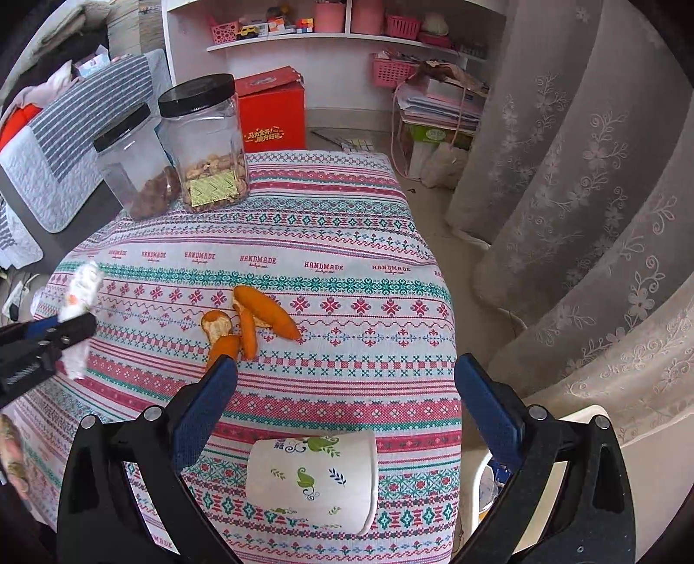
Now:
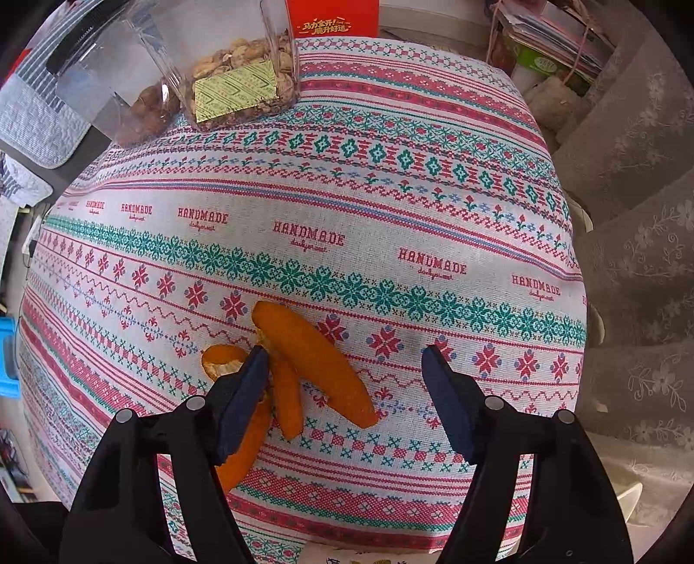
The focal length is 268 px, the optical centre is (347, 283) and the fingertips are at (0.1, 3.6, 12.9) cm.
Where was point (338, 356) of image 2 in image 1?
[277, 308]
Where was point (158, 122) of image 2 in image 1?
[164, 205]
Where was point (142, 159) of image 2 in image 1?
[154, 227]
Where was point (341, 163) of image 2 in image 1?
[273, 225]
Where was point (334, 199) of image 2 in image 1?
[269, 241]
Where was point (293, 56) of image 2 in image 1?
[245, 167]
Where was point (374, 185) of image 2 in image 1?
[288, 232]
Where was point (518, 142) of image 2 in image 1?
[378, 198]
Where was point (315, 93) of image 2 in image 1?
[258, 190]
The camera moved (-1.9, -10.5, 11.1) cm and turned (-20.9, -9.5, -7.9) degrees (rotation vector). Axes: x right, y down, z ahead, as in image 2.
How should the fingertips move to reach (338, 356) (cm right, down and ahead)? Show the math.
Match in image 1: (277, 308)
Lens distortion: small
Without the rotation = (277, 308) rotated by (20.9, 9.5, 7.9) degrees = (326, 202)
Disparity in y = 202 − 356 = -154 px
Pixels from centre = 202 − 283 = -81 px
Depth = (focal length × move down − pixels from centre × move ahead) / disparity = (268 × (-10.5) − (-81) × 11.1) / (-154) = (-2814 − (-899.1)) / (-154) = -1914.9 / (-154) = 12.4 cm
Right of the camera = (x − centre x) × depth / focal length = (338 − 347) × 12.4 / 268 = -0.4 cm
Down from the camera = (y − centre y) × depth / focal length = (356 − 283) × 12.4 / 268 = 3.4 cm
Offset = (right, down, depth) − fingertips = (-0.4, 3.4, 12.4) − (0.1, 3.6, 12.9) = (-0.5, -0.2, -0.5) cm
If I closed now, would that point be between the fingertips? yes
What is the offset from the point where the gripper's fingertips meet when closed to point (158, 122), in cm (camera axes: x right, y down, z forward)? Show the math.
Match in image 1: (164, 205)
Lens distortion: too large to triangulate
Depth by eye ≈ 15.9 cm
Right of the camera ≈ -16.7 cm
Down from the camera ≈ -14.2 cm
Offset = (right, down, depth) − fingertips = (-16.7, -14.2, 15.9) − (0.1, 3.6, 12.9) = (-16.8, -17.8, 3.0) cm
If I closed now, would that point be between the fingertips? no
